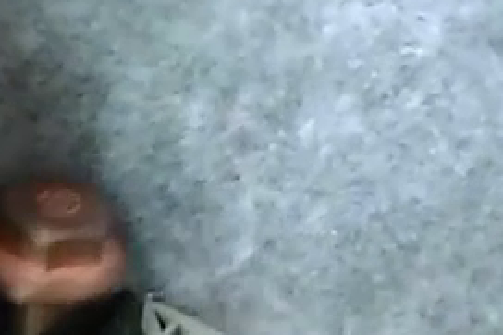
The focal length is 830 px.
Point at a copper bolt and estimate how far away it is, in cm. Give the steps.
Location: (50, 247)
Opposite edges: (18, 184), (76, 302)
Size in pixels = √((76 − 18)² + (302 − 184)²) = 131 px
Real size ≈ 1.7 cm
Distance from the camera = focal length × real size / size in pixels = 830 × 1.7 / 131 = 10.8 cm
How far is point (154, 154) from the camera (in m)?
0.113
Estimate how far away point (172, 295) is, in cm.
12.3
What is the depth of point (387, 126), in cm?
11.1
